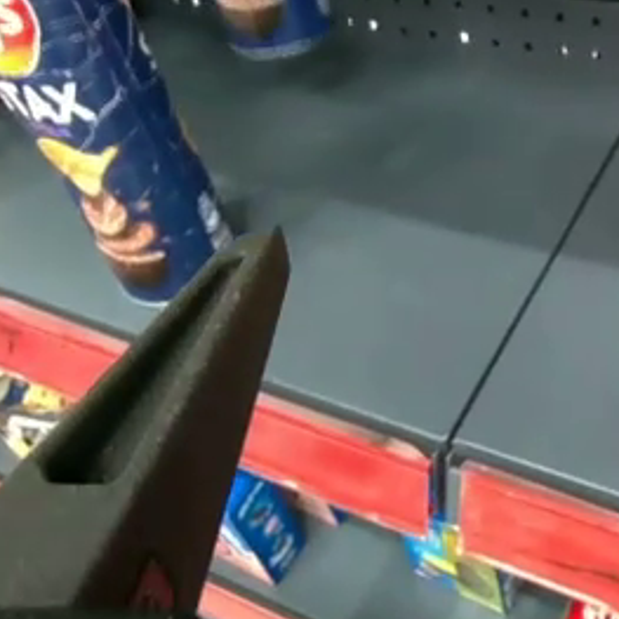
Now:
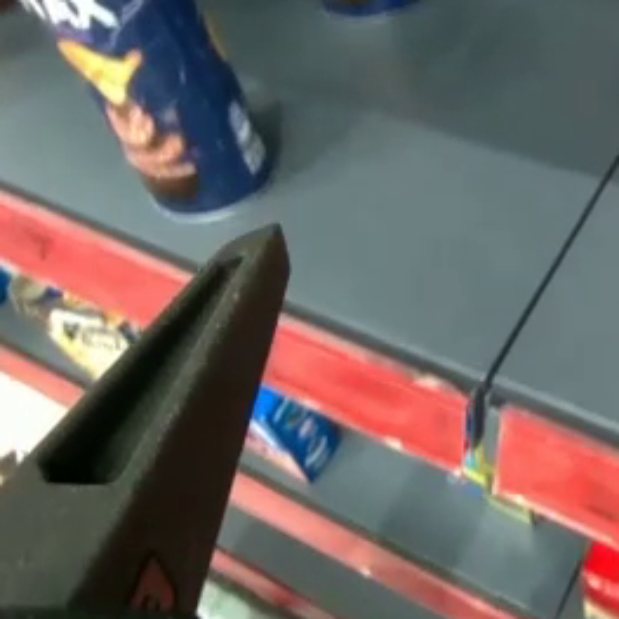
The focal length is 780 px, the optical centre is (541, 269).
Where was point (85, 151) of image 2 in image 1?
[58, 245]
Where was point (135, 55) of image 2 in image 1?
[111, 148]
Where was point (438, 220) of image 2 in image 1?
[398, 295]
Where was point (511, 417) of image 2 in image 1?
[472, 473]
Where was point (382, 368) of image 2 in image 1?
[350, 437]
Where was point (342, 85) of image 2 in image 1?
[305, 178]
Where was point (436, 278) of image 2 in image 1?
[397, 349]
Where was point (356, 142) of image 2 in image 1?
[319, 228]
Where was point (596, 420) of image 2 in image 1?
[553, 471]
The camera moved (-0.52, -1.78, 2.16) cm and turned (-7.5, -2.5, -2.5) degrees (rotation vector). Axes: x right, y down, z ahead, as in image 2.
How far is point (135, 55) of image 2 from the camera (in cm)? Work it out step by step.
Same point in image 1: (111, 148)
Lens distortion: small
Without the rotation = (111, 148) rotated by (7.5, 2.5, 2.5) degrees = (150, 26)
Parallax in y = 26 - 55 = -29 px
Pixels from centre = 26 - 269 = -243 px
Depth = (focal length × move down - pixels from centre × move ahead) / parallax = (780 × (-1.78) - (-243) × 2.16) / (-29) = (-1388.4 - (-524.88)) / (-29) = -863.52 / (-29) = 29.8 cm
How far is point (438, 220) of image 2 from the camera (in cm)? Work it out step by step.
Same point in image 1: (398, 295)
Lens distortion: small
Without the rotation = (398, 295) rotated by (7.5, 2.5, 2.5) degrees = (434, 187)
Parallax in y = 187 - 220 = -33 px
Pixels from centre = 187 - 269 = -82 px
Depth = (focal length × move down - pixels from centre × move ahead) / parallax = (780 × (-1.78) - (-82) × 2.16) / (-33) = (-1388.4 - (-177.12)) / (-33) = -1211.28 / (-33) = 36.7 cm
